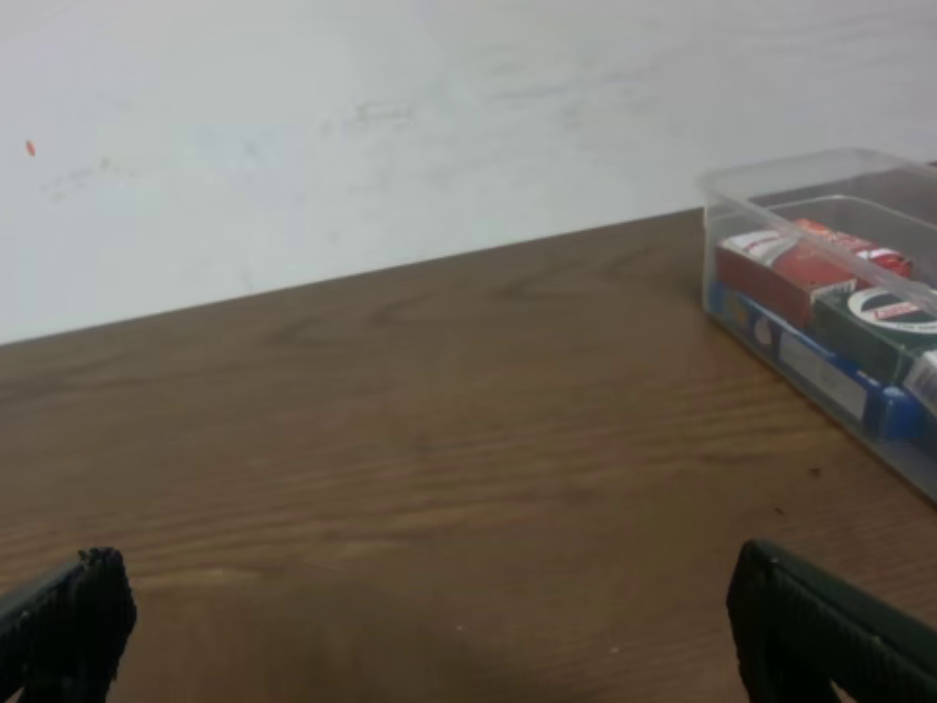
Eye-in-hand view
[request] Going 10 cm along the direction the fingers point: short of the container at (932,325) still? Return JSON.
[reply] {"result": true}
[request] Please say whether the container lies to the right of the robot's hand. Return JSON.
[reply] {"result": true}
